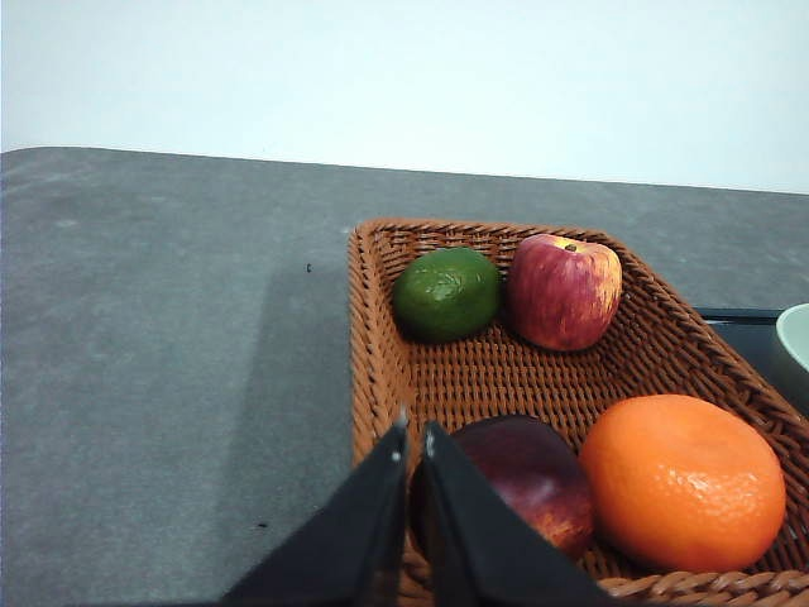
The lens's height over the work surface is 21.9 cm.
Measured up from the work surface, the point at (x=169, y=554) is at 0.0 cm.
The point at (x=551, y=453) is 6.9 cm above the work surface.
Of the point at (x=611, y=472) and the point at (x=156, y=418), the point at (x=611, y=472) is higher.
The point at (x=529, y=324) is 3.6 cm above the work surface.
